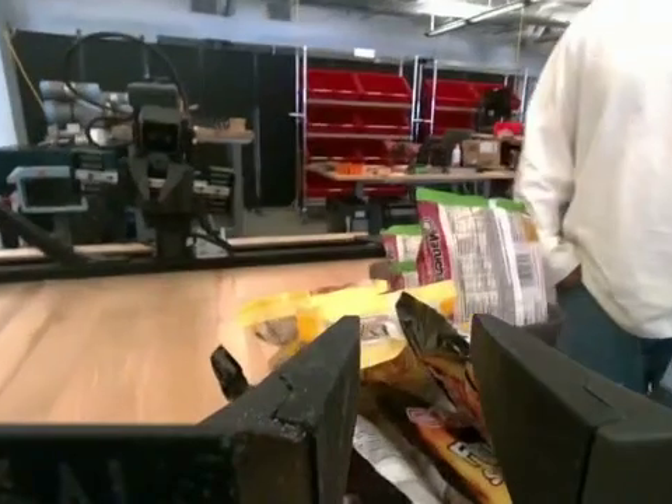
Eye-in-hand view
Q: Find the depth of the spot at pixel <613, 452>.
A: The depth of the spot at pixel <613, 452> is 5.1 cm.
Q: Camera-to-spot at pixel <18, 356> range?
A: From the viewpoint of this photo, the spot at pixel <18, 356> is 48.0 cm away.
Q: How much distance separates the camera from the spot at pixel <242, 39>?
A: The z-distance from the camera to the spot at pixel <242, 39> is 445.1 cm.
Q: Depth of the spot at pixel <88, 252> from the viewer?
A: The distance from the camera to the spot at pixel <88, 252> is 75.3 cm.
Q: If I'm looking through this camera, how far away is the spot at pixel <13, 79>?
A: From the viewpoint of this photo, the spot at pixel <13, 79> is 414.5 cm away.
Q: Does the spot at pixel <277, 396> fall at a range of less than 3.5 cm from the camera?
A: no
Q: Tell me the distance from the viewpoint to the spot at pixel <374, 73>.
A: The spot at pixel <374, 73> sits 435.9 cm from the camera.
